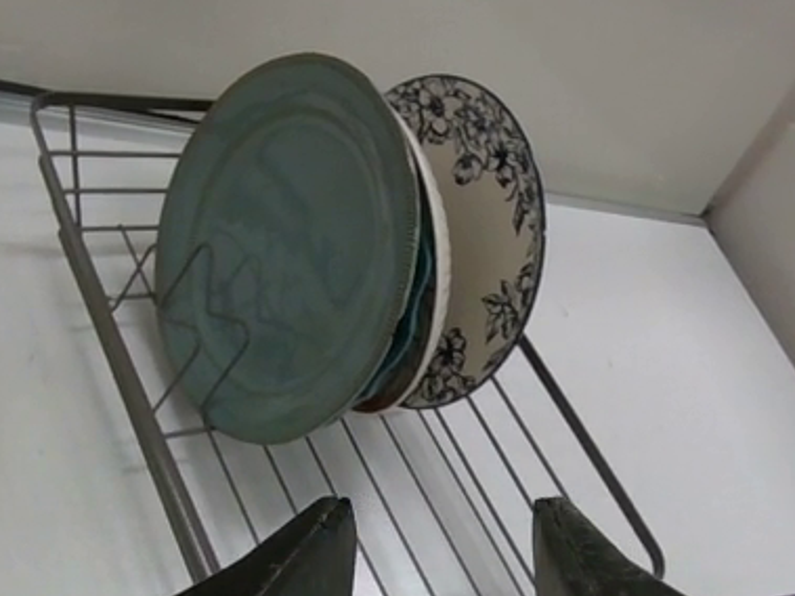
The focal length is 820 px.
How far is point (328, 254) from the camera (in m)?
0.452
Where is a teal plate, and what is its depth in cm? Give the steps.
Pixel: (290, 208)
Endpoints: (251, 441), (321, 57)
Size in the image = sqrt((321 - 251)^2 + (441 - 57)^2) = 390 px
Actual size: about 21.7 cm
Distance = focal length * actual size / size in the image = 820 * 21.7 / 390 = 45.6 cm
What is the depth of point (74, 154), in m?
0.510
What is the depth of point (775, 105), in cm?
93.7
